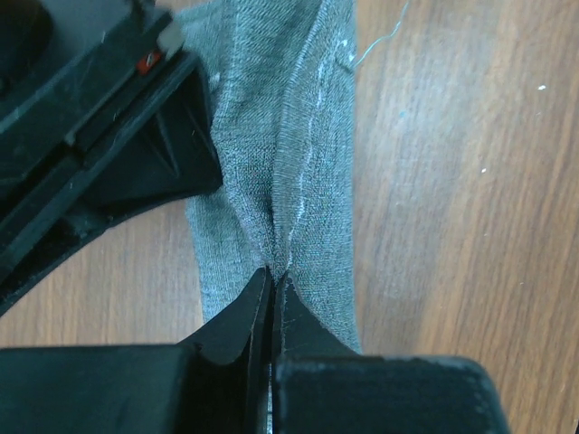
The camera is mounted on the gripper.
> Is pixel (528, 90) at less than 30 cm from the camera? Yes or no?
Yes.
> Tell me the distance between the camera and pixel (481, 75). Round it.
18 cm.
> Who is nearer to the camera, pixel (63, 16) or pixel (467, 49)?
Pixel (63, 16).
> How far is pixel (63, 16) from pixel (467, 49)? Round it.
17 cm.
